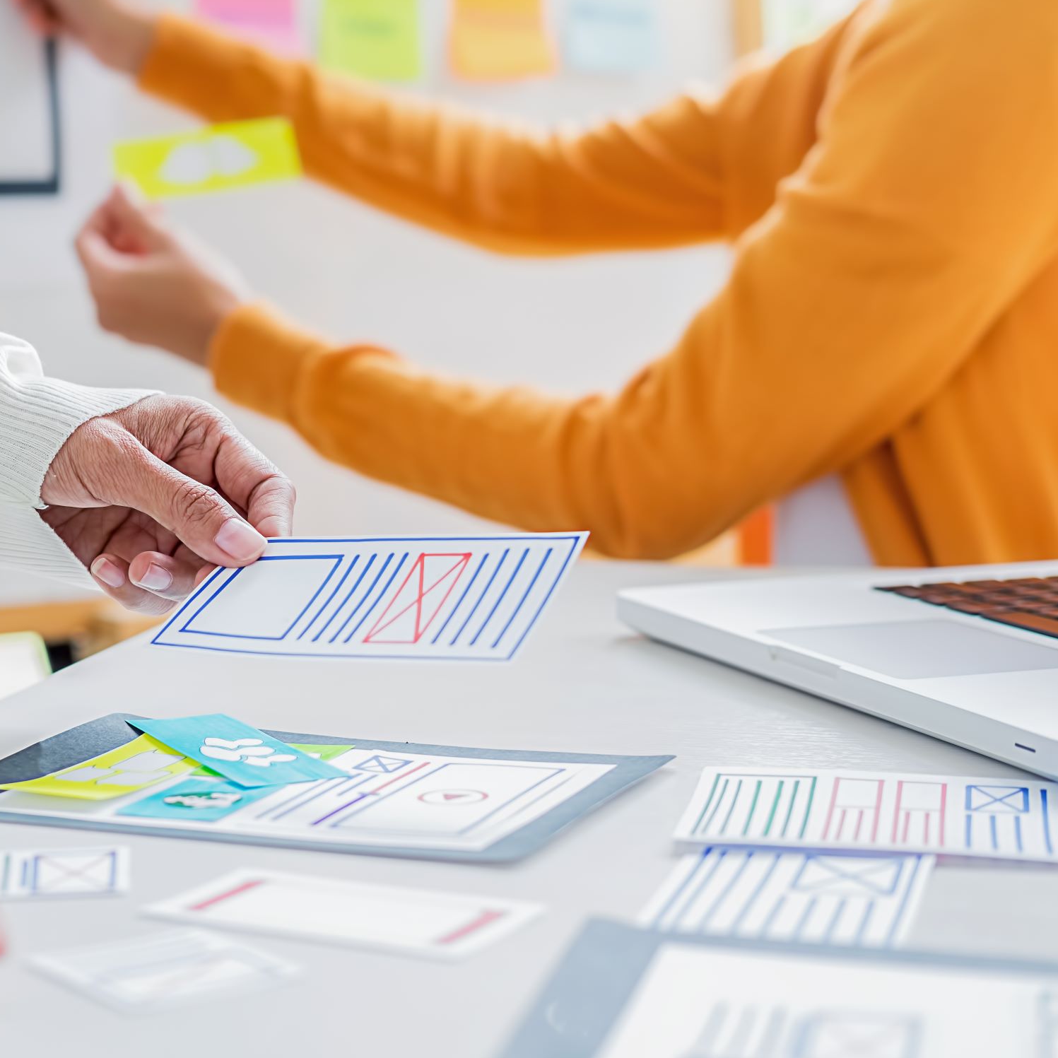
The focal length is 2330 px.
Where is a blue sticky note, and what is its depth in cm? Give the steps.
Position in the image: (237, 750)
Edge pixels: (132, 721), (343, 777)
Size in pixels = sqrt((343 - 132)**2 + (777 - 721)**2) = 218 px
Actual size ~ 7.7 cm
Depth = focal length * actual size / size in pixels = 2330 * 7.7 / 218 = 82.3 cm
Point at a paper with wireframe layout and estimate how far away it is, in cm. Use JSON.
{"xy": [905, 814], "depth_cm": 75.4}
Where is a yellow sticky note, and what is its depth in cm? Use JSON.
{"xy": [113, 773], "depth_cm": 80.4}
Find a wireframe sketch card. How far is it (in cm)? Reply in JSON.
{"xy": [297, 807], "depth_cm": 76.7}
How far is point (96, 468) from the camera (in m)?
0.892
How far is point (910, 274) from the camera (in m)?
1.201
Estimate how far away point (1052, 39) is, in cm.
116.7
